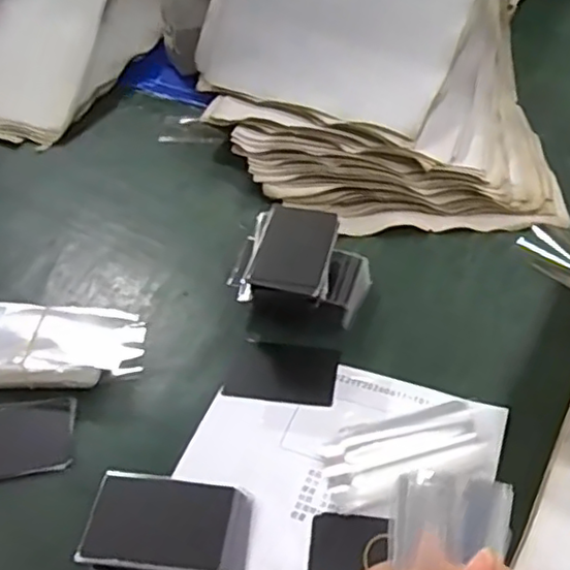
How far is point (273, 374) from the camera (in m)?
0.52
